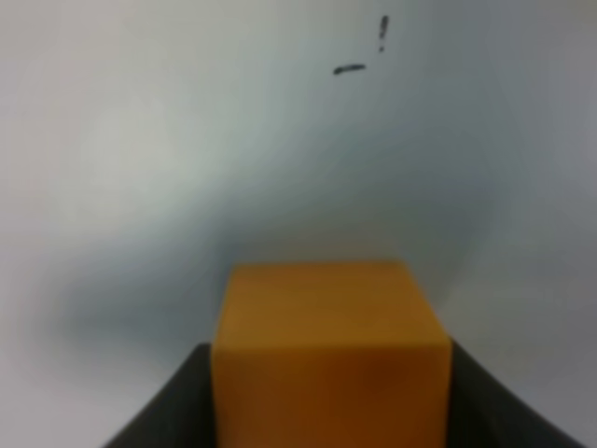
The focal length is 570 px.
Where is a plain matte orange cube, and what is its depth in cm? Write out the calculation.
Position in the image: (332, 354)
Edges: (212, 355), (450, 355)
Size in the image = 450 - 212 = 238 px
Physical size ~ 4.1 cm
Distance from the camera = focal length * physical size / size in the image = 570 * 4.1 / 238 = 9.8 cm
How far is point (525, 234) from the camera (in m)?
0.136
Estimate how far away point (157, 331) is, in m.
0.138
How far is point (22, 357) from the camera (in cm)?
13.8
